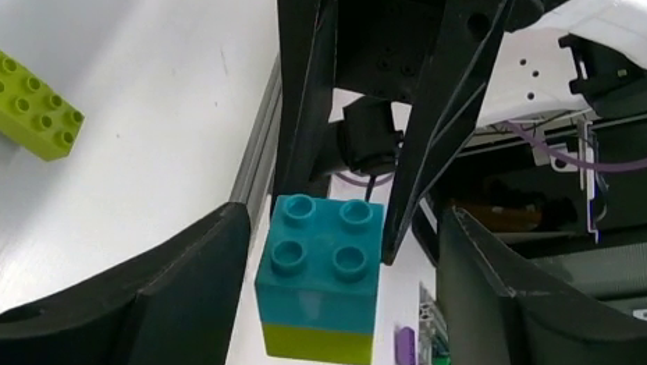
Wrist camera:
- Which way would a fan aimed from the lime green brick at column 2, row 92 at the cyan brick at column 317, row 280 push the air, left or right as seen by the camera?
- Right
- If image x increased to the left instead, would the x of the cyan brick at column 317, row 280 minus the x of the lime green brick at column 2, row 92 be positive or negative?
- Negative
